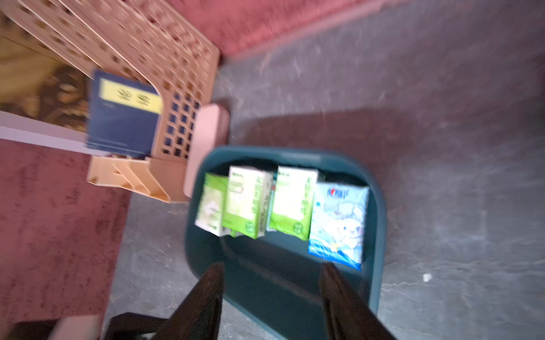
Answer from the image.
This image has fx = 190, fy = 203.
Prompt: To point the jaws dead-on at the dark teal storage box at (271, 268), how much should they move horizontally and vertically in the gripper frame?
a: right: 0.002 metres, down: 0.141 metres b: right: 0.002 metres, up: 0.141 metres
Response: a: right: 0.002 metres, down: 0.141 metres

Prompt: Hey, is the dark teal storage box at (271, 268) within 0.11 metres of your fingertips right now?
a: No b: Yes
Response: a: No

